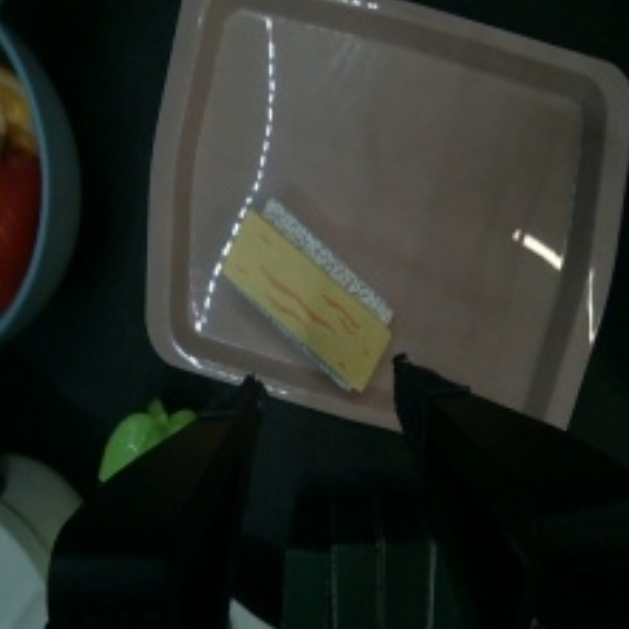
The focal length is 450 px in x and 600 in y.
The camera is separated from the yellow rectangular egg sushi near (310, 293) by 21.6 centimeters.
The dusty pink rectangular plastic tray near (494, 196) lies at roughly 23.3 centimeters from the camera.
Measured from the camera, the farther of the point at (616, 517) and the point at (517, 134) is the point at (517, 134).
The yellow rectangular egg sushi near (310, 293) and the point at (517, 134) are 12.5 centimeters apart.
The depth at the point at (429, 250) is 23.7 centimeters.
